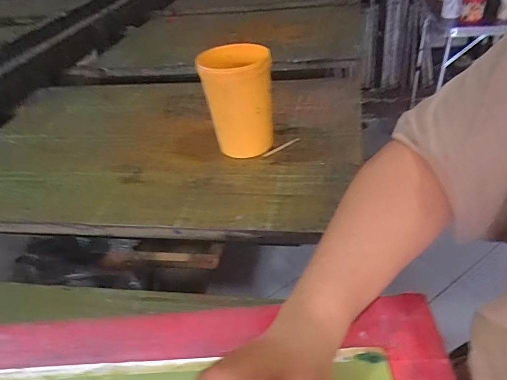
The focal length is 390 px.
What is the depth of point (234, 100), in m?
0.48
